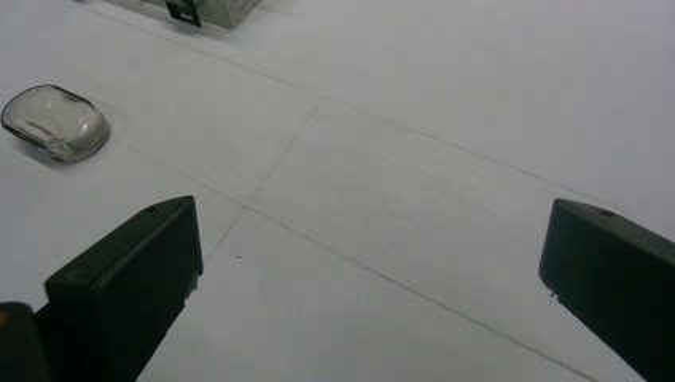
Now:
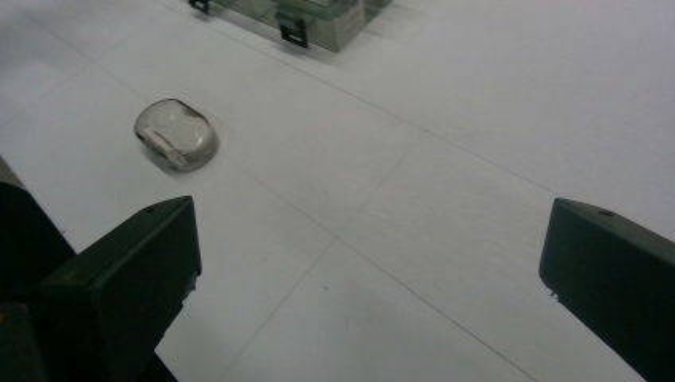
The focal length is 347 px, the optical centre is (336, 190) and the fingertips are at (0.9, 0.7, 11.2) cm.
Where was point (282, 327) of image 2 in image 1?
[197, 301]
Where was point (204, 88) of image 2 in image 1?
[86, 73]
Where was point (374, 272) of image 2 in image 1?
[288, 235]
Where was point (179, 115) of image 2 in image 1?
[57, 101]
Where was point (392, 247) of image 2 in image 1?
[303, 209]
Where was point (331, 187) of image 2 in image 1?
[236, 159]
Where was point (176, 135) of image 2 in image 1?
[55, 123]
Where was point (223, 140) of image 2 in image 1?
[115, 125]
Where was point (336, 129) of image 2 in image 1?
[237, 104]
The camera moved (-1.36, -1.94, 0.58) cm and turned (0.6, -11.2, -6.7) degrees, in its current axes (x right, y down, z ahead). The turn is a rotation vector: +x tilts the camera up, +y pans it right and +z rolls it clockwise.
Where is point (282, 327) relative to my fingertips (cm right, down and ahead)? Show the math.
In image 1: (197, 301)
Lens distortion: small
With the camera's turn undone = (197, 301) rotated by (-0.6, 11.2, 6.7) degrees = (259, 286)
Parallax in y = 286 - 327 = -41 px
Pixels from centre = 286 - 190 = 96 px
Depth = (focal length · move down - pixels from centre · move ahead) / parallax = (347 · (-1.94) - 96 · 0.58) / (-41) = (-673.18 - 55.68) / (-41) = -728.86 / (-41) = 17.8 cm
Right of the camera = (x - centre x) · depth / focal length = (282 - 336) · 17.8 / 347 = -2.8 cm
Down from the camera = (y - centre y) · depth / focal length = (327 - 190) · 17.8 / 347 = 7.0 cm
Offset = (right, down, depth) - fingertips = (-2.8, 7.0, 17.8) - (0.9, 0.7, 11.2) = (-3.7, 6.3, 6.6) cm
Between the fingers? no
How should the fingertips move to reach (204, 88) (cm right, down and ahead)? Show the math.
In image 1: (86, 73)
Lens distortion: small
With the camera's turn undone = (86, 73) rotated by (-0.6, 11.2, 6.7) degrees = (191, 67)
Parallax in y = 67 - 88 = -21 px
Pixels from centre = 67 - 190 = -123 px
Depth = (focal length · move down - pixels from centre · move ahead) / parallax = (347 · (-1.94) - (-123) · 0.58) / (-21) = (-673.18 - (-71.34)) / (-21) = -601.84 / (-21) = 28.7 cm
Right of the camera = (x - centre x) · depth / focal length = (204 - 336) · 28.7 / 347 = -10.9 cm
Down from the camera = (y - centre y) · depth / focal length = (88 - 190) · 28.7 / 347 = -8.4 cm
Offset = (right, down, depth) - fingertips = (-10.9, -8.4, 28.7) - (0.9, 0.7, 11.2) = (-11.8, -9.1, 17.5) cm
Between the fingers? no
